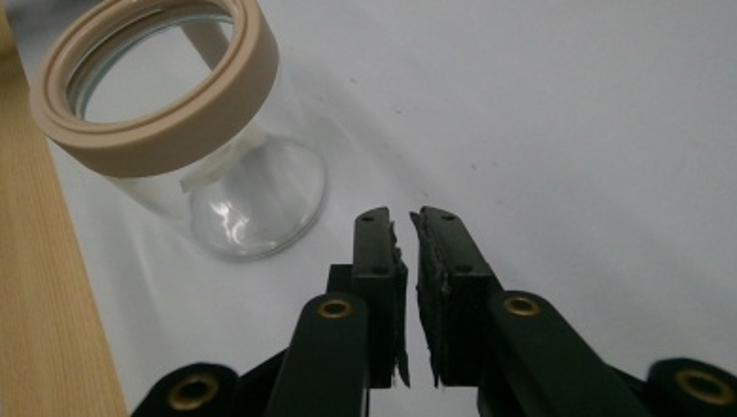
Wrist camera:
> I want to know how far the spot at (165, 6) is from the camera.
about 16.4 centimeters
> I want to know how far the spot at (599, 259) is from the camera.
about 16.9 centimeters
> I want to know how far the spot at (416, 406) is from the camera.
about 15.5 centimeters
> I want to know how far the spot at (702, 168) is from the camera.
about 17.9 centimeters
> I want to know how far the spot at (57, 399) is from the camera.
about 19.0 centimeters
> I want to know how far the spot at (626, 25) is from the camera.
about 22.3 centimeters
